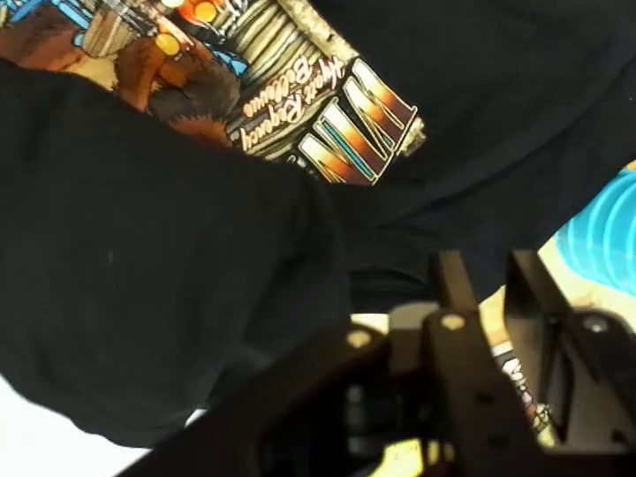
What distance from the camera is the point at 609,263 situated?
0.376 m

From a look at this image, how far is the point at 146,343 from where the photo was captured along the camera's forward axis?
0.830 ft

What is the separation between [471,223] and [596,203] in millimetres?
86

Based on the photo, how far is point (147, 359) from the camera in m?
0.254

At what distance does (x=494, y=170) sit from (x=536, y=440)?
0.290 meters

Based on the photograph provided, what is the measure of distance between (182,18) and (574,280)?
0.298 meters

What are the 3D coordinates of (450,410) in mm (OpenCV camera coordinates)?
(19, 25, 92)

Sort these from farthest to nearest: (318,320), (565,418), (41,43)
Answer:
(41,43) > (318,320) > (565,418)

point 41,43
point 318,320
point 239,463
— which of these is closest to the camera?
point 239,463

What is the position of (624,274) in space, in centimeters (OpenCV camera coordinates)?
(18.0, 2.1, 36.8)

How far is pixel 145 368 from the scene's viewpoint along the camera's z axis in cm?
25.5

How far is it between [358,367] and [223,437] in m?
0.027

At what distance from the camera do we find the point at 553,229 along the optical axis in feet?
1.256

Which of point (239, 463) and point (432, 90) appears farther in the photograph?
point (432, 90)

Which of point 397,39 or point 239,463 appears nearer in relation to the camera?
point 239,463

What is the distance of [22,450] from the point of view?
365mm

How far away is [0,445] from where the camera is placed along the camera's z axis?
36.6 cm

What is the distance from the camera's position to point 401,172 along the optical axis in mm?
366

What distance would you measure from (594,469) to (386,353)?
0.141 feet

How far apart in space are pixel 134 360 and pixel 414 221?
6.75 inches

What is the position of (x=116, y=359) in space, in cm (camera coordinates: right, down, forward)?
(-7.6, 4.6, 25.4)

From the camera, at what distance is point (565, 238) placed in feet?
1.339
